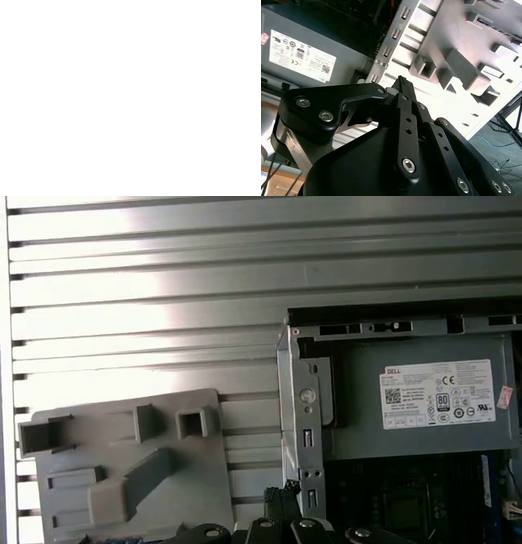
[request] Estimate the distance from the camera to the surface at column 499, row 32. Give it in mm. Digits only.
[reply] 322
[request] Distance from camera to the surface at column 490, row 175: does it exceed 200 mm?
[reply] no
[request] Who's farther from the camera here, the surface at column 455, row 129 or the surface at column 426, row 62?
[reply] surface at column 426, row 62
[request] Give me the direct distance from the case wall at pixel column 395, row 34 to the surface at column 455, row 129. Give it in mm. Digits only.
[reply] 114
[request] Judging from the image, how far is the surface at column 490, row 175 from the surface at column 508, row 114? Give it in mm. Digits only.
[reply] 1492
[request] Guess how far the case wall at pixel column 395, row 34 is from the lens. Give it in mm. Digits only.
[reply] 172
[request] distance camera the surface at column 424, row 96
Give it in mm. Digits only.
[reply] 413
